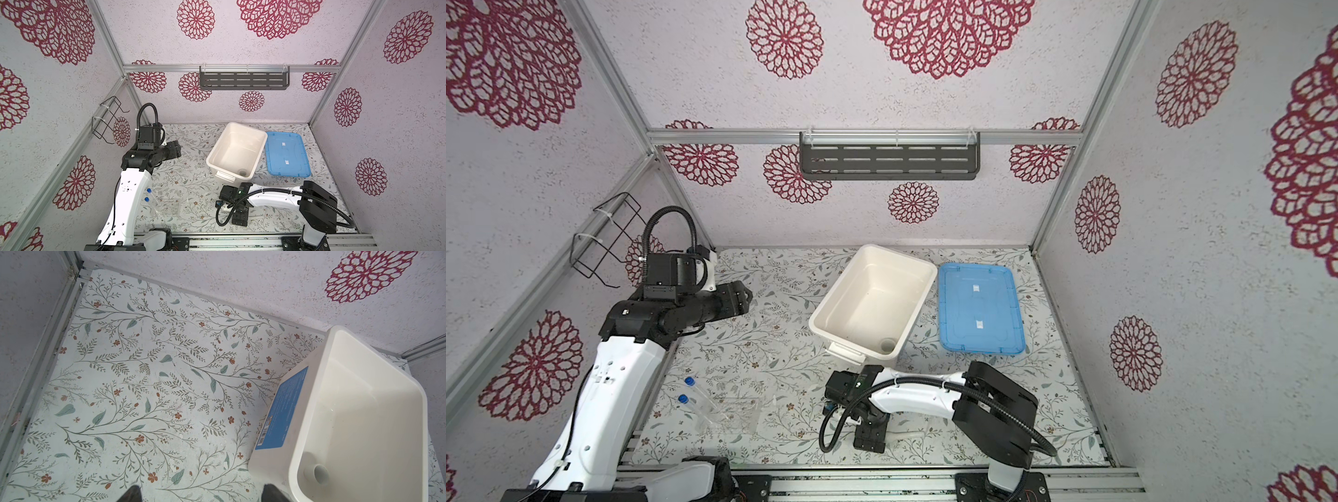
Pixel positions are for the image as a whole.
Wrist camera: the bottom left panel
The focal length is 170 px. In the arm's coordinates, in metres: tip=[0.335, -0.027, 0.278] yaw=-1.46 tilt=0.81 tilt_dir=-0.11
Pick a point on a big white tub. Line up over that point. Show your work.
Big white tub: pixel (310, 405)
Spot straight below the gripper: (173, 468)
Offset right in the picture ~ 0.194 m
Offset up in the picture ~ 0.090 m
Picture right, in the arm's axes = (cos(yaw), sin(yaw)) = (cos(-1.46), sin(-1.46)) = (0.111, -0.994)
Picture up, in the arm's axes = (-sin(yaw), cos(yaw)) = (0.994, 0.111)
Move = offset right * picture right + offset up * picture up = 0.194 * (0.111, -0.994) + 0.090 * (0.994, 0.111) = (0.111, -0.183) m
Goal = tip + move = (0.335, -0.027) + (0.111, -0.183) = (0.446, -0.210) m
Distance to move = sqrt(0.111**2 + (-0.183)**2) = 0.214 m
Lined up already (within 0.02 m)? 0.214 >= 0.02, so no
